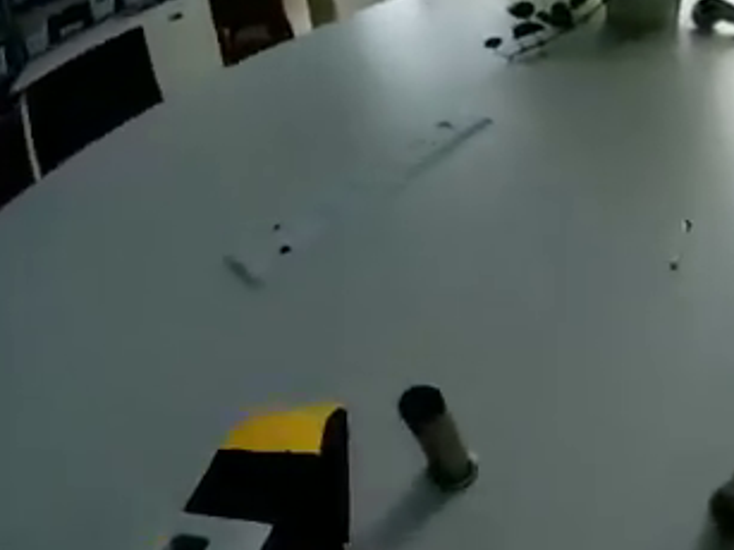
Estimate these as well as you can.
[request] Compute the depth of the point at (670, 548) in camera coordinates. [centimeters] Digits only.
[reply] 17.5
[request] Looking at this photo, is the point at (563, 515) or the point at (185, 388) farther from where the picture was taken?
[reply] point at (185, 388)
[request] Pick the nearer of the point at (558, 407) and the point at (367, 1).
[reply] point at (558, 407)
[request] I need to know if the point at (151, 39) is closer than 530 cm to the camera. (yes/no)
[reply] yes
